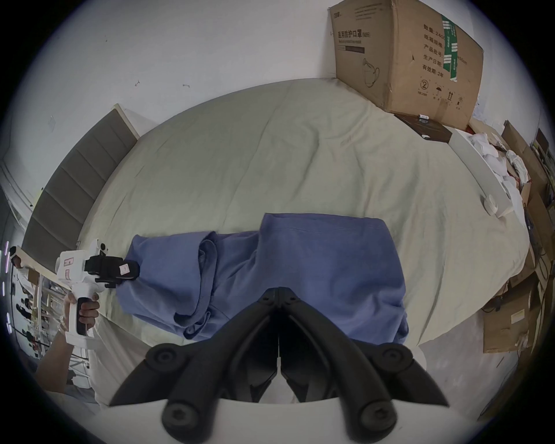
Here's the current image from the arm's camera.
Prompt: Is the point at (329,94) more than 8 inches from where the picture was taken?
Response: yes

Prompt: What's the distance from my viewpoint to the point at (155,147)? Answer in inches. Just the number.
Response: 22.0

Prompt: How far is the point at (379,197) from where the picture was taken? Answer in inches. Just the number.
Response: 9.0

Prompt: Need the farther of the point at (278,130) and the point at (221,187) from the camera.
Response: point at (278,130)

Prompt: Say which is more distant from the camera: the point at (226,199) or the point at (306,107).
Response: point at (306,107)

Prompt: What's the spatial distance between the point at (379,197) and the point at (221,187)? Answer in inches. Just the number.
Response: 11.0

